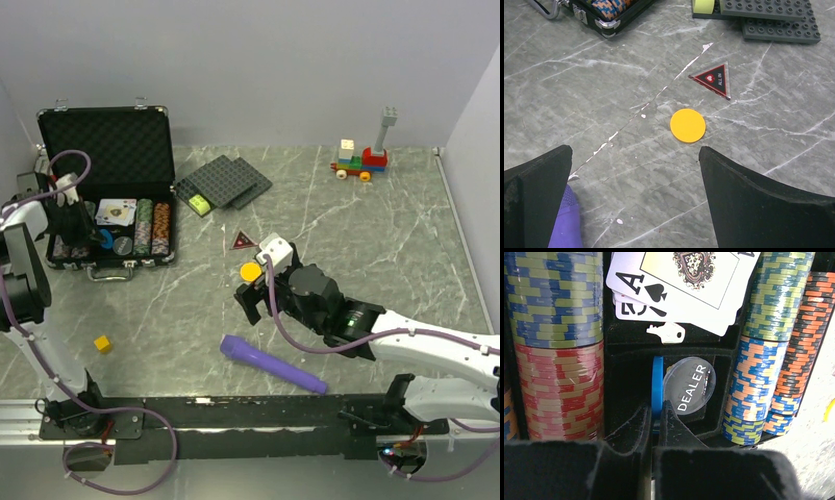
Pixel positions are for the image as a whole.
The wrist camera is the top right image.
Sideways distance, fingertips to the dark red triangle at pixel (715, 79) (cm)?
right by 11.7
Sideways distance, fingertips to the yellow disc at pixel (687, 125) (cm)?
right by 6.8
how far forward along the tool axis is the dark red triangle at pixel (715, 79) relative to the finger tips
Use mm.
193
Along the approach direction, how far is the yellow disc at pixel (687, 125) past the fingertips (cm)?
11.9
